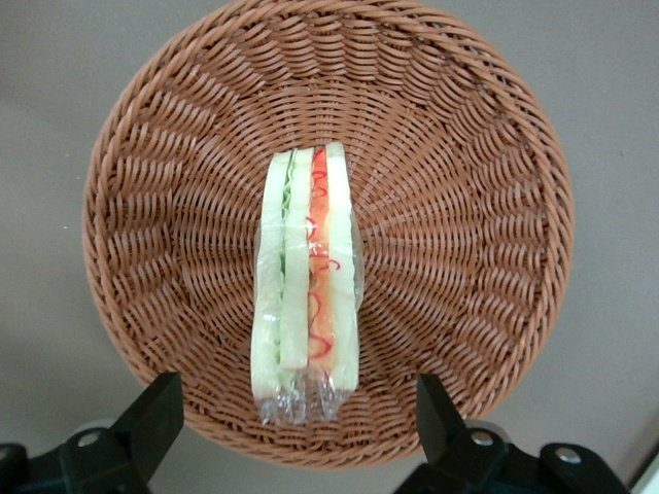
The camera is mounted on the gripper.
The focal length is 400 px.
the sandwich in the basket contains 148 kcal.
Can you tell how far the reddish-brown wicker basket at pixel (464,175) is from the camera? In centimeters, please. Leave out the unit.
26.8
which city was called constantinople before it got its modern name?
istanbul, in turkey, was formerly called constantinople.
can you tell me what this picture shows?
a wrapped sandwich sits in a round woven basket on a grey surface, with two black gripper fingers at the bottom edge.
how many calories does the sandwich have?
148 kcal
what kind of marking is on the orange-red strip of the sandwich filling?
it has a squiggly red line running along it.
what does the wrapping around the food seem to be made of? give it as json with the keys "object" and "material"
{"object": "food wrapping", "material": "clear plastic"}
